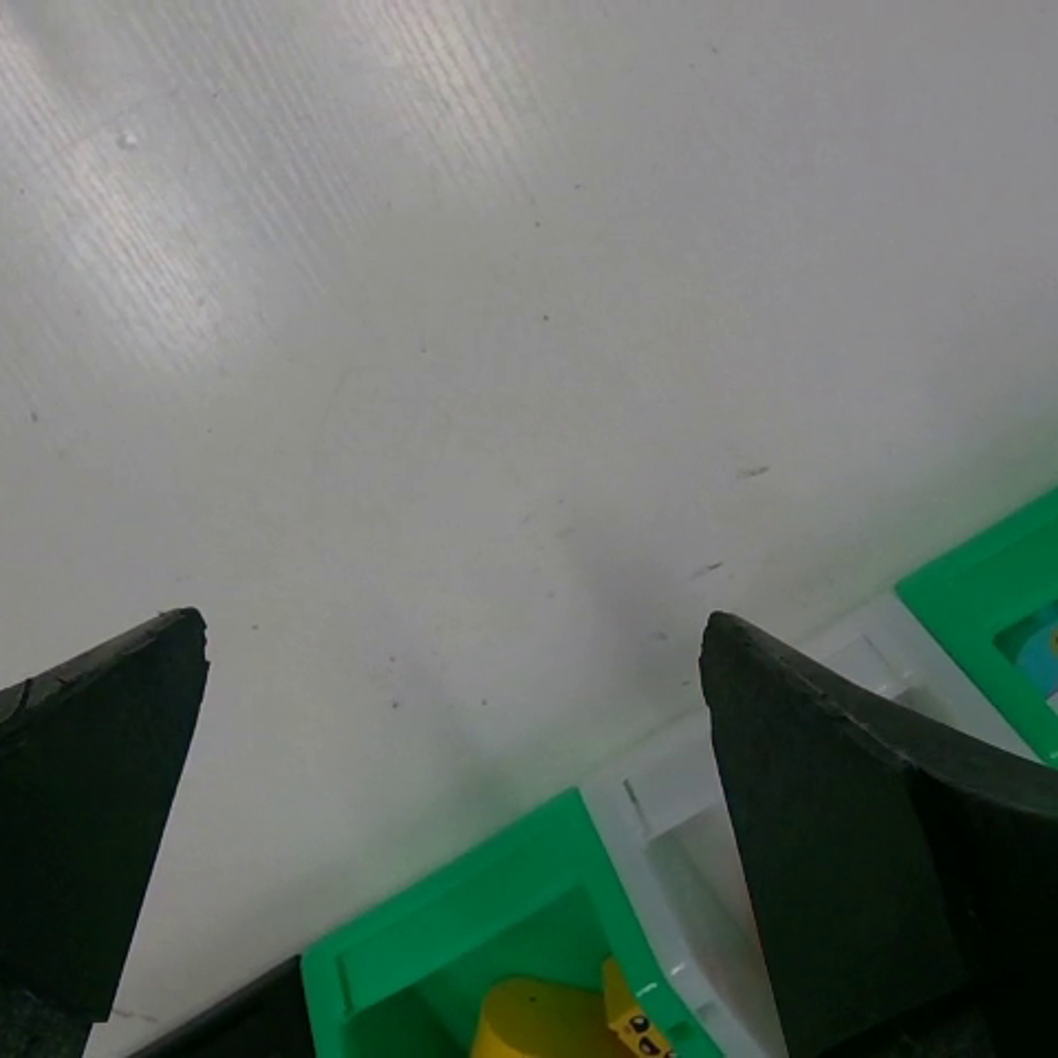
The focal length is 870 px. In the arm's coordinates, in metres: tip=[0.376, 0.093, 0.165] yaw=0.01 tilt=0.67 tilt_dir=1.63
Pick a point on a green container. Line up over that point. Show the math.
Green container: pixel (530, 904)
Spot straight below the gripper: (486, 488)
Offset right in the image ≈ 0.016 m
Offset up in the image ≈ -0.129 m
Image right, in the arm's axes = (cos(yaw), sin(yaw)) = (cos(0.01), sin(0.01)) = (1.000, 0.010)
Image up, in the arm's axes = (-sin(yaw), cos(yaw)) = (-0.010, 1.000)
Move = offset right * image right + offset up * image up = 0.016 * (1.000, 0.010) + (-0.129) * (-0.010, 1.000) = (0.017, -0.129) m
Goal = tip + move = (0.376, 0.093) + (0.017, -0.129) = (0.393, -0.036) m
Length of the move = sqrt(0.017^2 + (-0.129)^2) = 0.130 m
Lined up already (within 0.02 m)? 0.130 >= 0.02, so no
